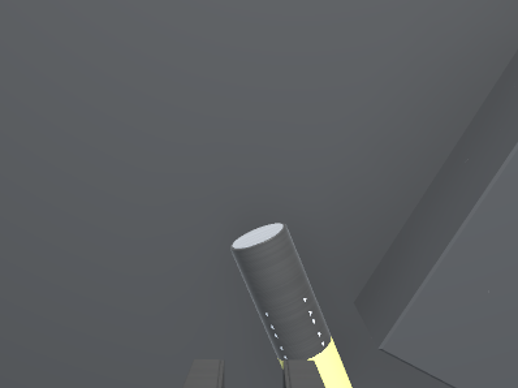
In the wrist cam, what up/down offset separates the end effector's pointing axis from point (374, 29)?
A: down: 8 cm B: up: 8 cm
B
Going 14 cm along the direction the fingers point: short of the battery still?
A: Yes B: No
B
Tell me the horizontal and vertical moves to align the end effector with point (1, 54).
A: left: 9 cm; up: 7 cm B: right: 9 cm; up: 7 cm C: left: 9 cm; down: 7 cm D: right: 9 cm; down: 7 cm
A
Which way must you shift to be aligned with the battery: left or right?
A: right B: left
A
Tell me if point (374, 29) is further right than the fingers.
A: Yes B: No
A
